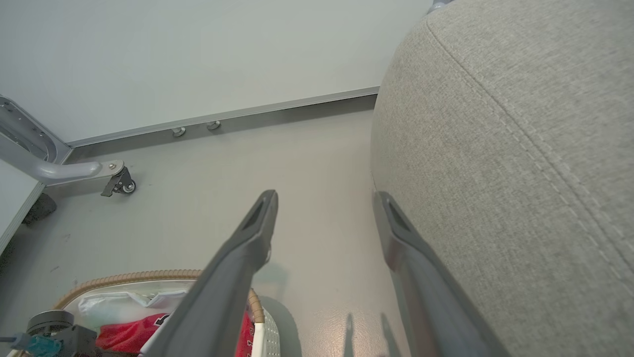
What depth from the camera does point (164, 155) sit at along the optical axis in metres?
0.650

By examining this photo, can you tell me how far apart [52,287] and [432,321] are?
724 millimetres

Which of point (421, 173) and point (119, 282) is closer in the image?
point (421, 173)

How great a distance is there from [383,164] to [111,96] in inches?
24.40

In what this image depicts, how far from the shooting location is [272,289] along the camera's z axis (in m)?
0.406

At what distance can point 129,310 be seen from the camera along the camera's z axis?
1.052 ft

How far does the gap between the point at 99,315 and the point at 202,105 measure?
441mm

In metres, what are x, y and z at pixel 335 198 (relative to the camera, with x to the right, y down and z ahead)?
(0.038, 0.040, 0.492)

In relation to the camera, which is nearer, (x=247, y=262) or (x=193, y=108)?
(x=247, y=262)

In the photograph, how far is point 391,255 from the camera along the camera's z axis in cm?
8.5

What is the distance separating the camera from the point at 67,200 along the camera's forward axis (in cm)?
60.5

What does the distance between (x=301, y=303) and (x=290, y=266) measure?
0.207 feet

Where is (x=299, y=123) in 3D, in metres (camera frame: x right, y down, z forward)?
(-0.045, -0.147, 0.644)

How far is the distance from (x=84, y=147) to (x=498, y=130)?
3.122 feet

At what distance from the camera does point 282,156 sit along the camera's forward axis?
0.582 metres

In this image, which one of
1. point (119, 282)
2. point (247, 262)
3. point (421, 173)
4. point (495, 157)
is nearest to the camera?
point (247, 262)

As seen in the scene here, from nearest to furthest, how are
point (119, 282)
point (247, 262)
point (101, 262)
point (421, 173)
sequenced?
point (247, 262), point (421, 173), point (119, 282), point (101, 262)

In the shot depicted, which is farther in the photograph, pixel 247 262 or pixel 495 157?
pixel 495 157

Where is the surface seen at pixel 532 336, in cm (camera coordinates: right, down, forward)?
(9.5, 6.9, 10.2)

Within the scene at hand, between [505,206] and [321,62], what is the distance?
47.5 centimetres

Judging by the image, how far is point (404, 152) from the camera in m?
0.210

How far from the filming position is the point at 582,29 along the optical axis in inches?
5.22

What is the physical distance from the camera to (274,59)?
1.632 ft
